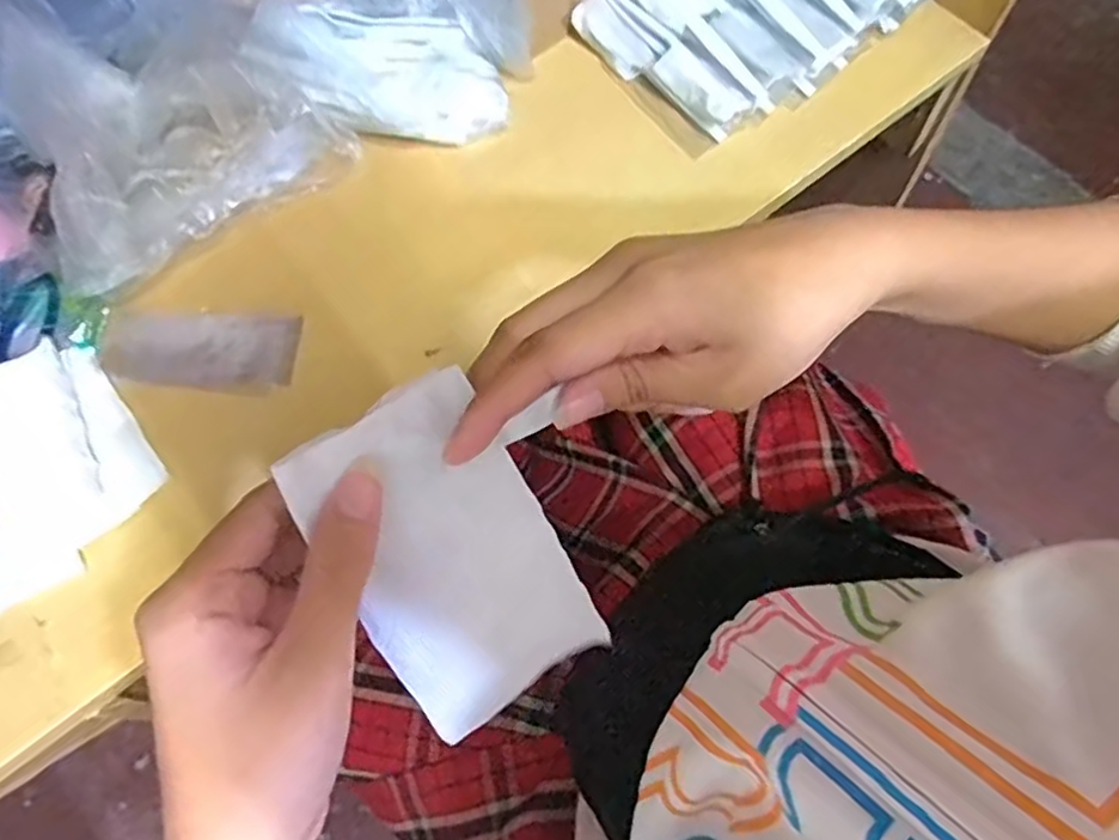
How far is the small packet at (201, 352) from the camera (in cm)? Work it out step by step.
Edges: (98, 352), (297, 352)
True span ≈ 13.0 cm
Apparent span = 297 - 98 = 199 px
Focal length ≈ 730 px
Depth = focal length · true span / apparent span = 730 · 13.0 / 199 = 47.7 cm
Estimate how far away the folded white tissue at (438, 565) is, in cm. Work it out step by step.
Edges: (385, 395), (560, 662)
True span ≈ 10.7 cm
Apparent span = √((560 - 385)² + (662 - 395)²) = 319 px
Depth = focal length · true span / apparent span = 730 · 10.7 / 319 = 24.5 cm
